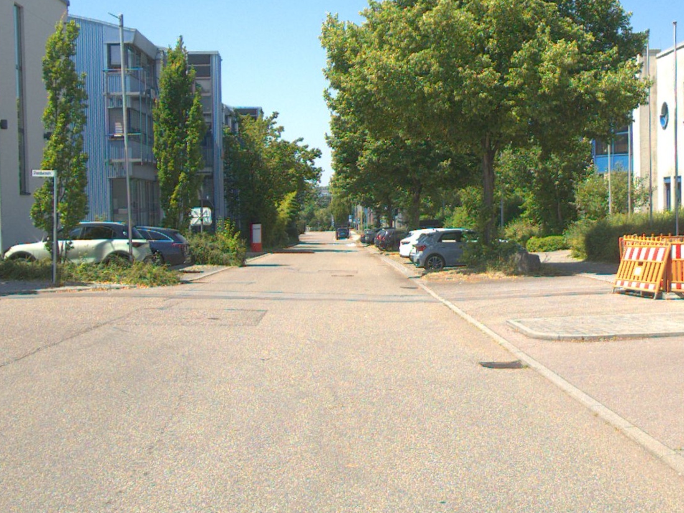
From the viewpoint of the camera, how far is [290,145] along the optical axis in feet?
248

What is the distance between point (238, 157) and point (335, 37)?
41734mm

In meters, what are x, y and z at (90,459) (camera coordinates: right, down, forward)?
(-1.68, 1.30, 6.92)

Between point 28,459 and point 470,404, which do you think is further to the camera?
point 470,404

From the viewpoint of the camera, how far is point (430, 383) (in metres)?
10.4

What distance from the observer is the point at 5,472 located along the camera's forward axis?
21.5 ft

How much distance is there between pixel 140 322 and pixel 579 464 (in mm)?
11528

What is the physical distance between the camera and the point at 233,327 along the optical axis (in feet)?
53.2

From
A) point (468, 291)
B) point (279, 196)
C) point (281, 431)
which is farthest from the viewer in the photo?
point (279, 196)

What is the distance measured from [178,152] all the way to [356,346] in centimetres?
2956

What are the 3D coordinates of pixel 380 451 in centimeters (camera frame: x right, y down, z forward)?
(28, 133, 719)

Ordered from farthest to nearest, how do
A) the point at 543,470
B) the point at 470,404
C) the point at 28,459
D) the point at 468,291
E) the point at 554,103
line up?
the point at 554,103
the point at 468,291
the point at 470,404
the point at 28,459
the point at 543,470

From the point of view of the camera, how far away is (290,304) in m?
21.3

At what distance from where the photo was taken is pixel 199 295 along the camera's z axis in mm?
24518

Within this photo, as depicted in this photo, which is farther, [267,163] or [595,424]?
[267,163]

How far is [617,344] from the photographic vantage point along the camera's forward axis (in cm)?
1293

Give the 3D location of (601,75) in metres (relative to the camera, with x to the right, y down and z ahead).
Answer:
(7.40, -4.92, 28.19)

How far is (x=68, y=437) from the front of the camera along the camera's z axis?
773 cm

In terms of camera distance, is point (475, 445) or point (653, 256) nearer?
point (475, 445)

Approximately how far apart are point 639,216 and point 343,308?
1897 centimetres

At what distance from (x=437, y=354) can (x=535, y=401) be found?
11.8 ft

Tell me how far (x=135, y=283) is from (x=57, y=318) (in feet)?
28.6

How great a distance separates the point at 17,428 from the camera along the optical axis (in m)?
8.12
